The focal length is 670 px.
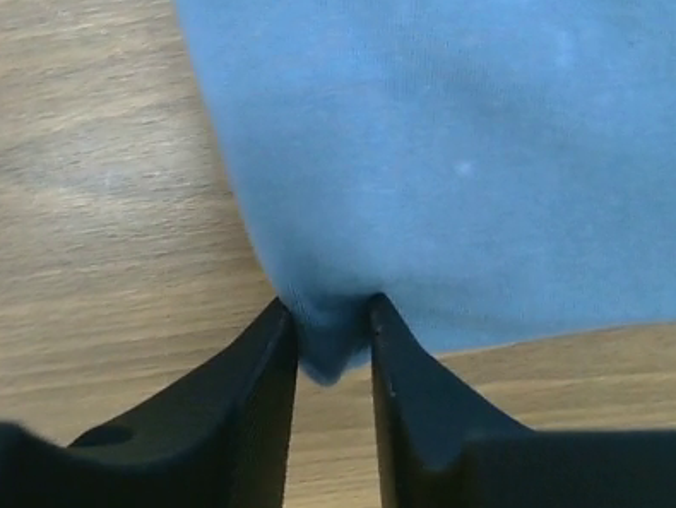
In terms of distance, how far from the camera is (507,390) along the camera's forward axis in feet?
0.554

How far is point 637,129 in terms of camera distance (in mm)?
132

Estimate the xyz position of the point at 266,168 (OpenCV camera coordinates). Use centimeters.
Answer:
(-1.4, -1.7, 13.6)

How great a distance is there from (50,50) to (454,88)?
7.6cm

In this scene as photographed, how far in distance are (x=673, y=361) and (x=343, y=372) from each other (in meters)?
0.084

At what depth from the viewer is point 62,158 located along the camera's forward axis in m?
0.134

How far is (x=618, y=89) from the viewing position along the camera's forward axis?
128 millimetres

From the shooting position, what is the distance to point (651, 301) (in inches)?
6.09

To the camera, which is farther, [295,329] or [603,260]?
[603,260]

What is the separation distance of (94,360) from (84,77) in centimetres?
6.7

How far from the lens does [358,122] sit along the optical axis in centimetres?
13.1

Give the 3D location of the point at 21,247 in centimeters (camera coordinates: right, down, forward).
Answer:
(-6.7, -0.2, 14.3)

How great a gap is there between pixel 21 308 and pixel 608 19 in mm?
136

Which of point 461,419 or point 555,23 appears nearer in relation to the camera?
point 461,419

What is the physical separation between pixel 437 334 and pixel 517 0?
0.075m

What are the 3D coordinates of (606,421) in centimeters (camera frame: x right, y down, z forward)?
(7.1, 4.4, 17.6)

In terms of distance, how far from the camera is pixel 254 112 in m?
0.130

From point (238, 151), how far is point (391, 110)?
31 millimetres

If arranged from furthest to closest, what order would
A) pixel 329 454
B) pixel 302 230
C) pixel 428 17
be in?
pixel 329 454 > pixel 302 230 > pixel 428 17

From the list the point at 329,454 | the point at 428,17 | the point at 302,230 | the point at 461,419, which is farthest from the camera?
the point at 329,454

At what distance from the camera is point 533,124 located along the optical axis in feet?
0.430

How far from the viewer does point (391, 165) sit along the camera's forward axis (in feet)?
0.444

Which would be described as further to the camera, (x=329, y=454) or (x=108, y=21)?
(x=329, y=454)
